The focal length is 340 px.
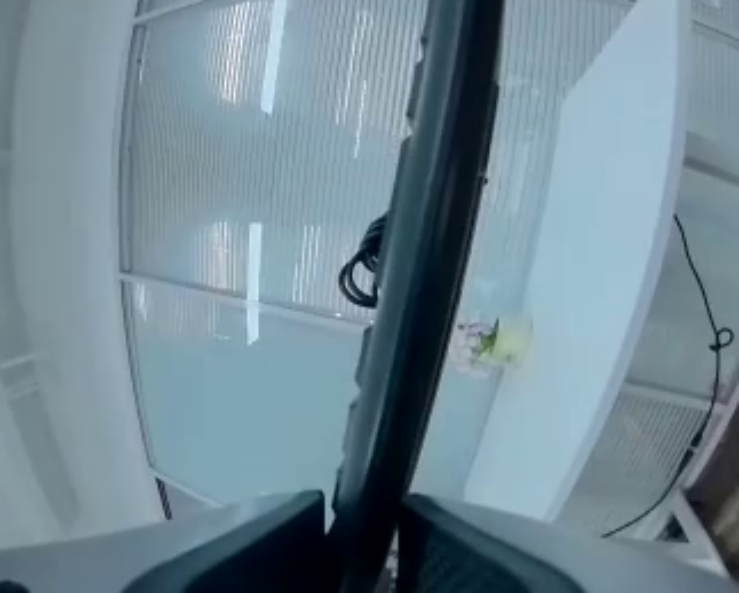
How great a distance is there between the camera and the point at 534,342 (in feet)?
2.223

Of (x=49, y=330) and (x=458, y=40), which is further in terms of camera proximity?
(x=49, y=330)

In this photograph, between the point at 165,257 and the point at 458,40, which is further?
the point at 165,257

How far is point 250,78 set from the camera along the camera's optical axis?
3.214 ft

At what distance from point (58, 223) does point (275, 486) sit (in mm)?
1623

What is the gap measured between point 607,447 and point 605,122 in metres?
0.922

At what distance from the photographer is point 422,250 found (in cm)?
8.1

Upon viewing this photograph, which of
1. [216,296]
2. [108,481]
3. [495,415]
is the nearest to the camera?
[495,415]

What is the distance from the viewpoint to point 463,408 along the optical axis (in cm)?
101.3

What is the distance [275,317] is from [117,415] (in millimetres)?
1200

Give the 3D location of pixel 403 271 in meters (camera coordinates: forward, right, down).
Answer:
(0.082, 0.008, -0.006)

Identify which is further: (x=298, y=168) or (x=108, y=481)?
(x=108, y=481)

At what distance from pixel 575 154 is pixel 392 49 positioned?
1.904 feet

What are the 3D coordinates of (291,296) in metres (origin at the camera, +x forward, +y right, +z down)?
(1.096, -0.250, -0.002)

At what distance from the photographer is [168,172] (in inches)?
44.58

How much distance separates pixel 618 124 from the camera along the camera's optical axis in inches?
15.60

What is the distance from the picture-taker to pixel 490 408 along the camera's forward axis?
3.252ft

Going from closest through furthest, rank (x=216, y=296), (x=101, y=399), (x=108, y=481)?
(x=216, y=296)
(x=101, y=399)
(x=108, y=481)

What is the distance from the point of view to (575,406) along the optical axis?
37.5cm

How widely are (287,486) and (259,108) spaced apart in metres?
1.414

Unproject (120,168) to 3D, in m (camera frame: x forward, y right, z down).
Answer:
(1.159, -0.980, -0.529)

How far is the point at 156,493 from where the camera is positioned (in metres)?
1.575

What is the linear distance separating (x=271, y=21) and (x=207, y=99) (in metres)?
0.329
